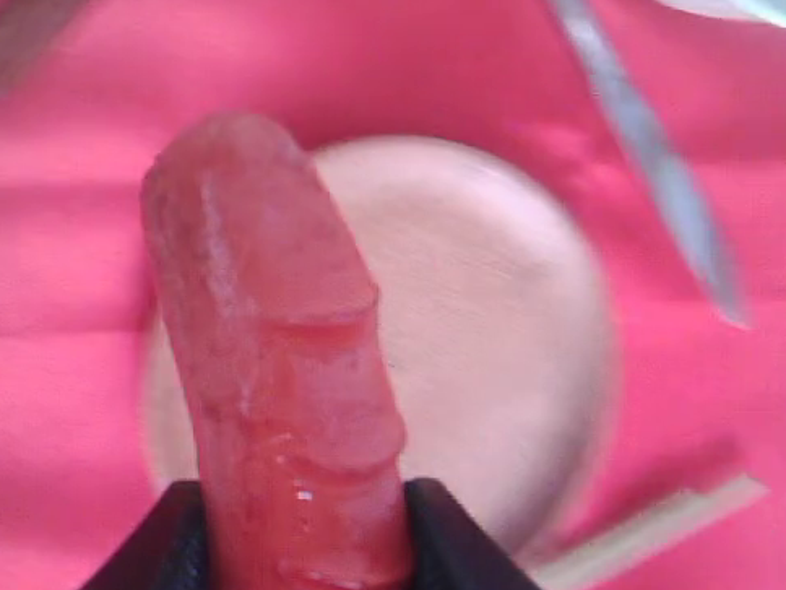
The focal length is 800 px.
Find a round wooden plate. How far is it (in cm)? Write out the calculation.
Location: (497, 332)
Edges: (437, 139), (543, 526)
Span in the image = sqrt((543 - 437)^2 + (526 - 139)^2) = 401 px
Real span: about 12.7 cm
Depth = focal length * real span / span in the image = 800 * 12.7 / 401 = 25.3 cm
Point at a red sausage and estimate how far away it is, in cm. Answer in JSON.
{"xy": [270, 366], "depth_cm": 9.8}
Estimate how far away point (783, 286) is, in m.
0.30
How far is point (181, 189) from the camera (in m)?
0.11
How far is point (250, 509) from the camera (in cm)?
9.6
